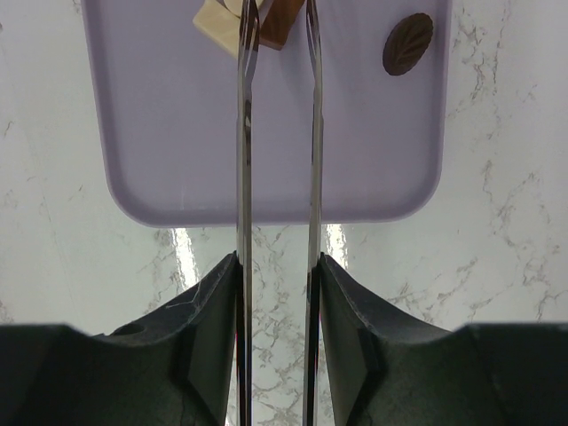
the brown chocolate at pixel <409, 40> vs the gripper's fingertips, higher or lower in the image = Higher.
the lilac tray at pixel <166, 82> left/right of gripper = Left.
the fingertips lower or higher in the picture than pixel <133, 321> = Higher.
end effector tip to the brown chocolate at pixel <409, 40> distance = 15.7 cm.
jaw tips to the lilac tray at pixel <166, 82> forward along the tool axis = 13.2 cm.
